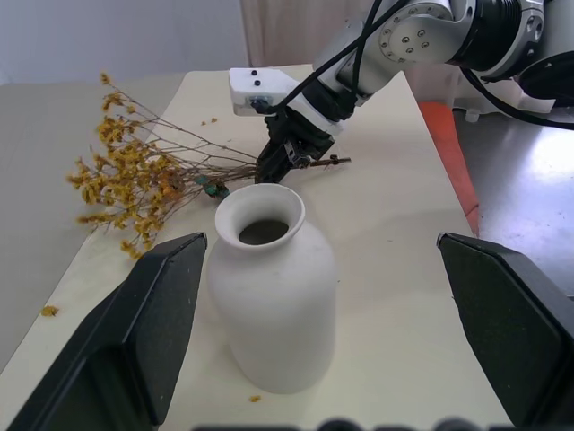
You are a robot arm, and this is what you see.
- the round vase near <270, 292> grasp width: 6.9 cm.
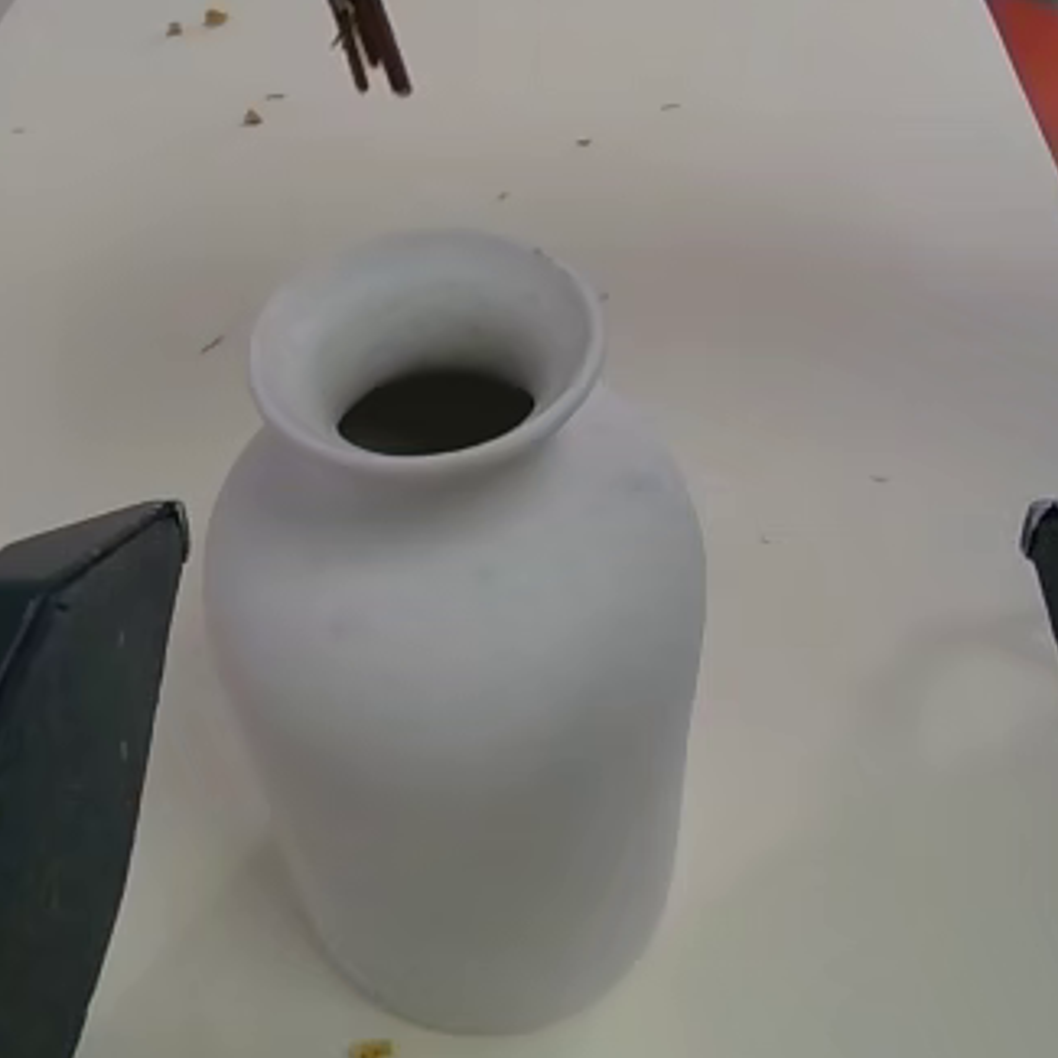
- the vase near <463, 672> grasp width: 7.0 cm.
